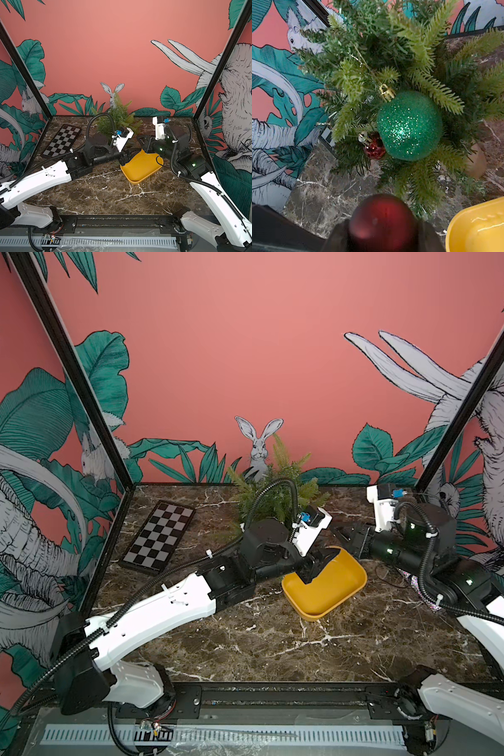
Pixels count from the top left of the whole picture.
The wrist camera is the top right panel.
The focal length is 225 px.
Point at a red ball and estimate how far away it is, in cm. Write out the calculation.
Location: (383, 229)
Edges: (348, 237), (418, 237)
Apparent span = 418 - 348 = 70 px
Real span ≈ 2.5 cm
Depth = focal length × real span / apparent span = 225 × 2.5 / 70 = 8.0 cm
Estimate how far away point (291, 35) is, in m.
0.772
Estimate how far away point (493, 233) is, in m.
0.368
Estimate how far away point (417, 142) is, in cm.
17.2
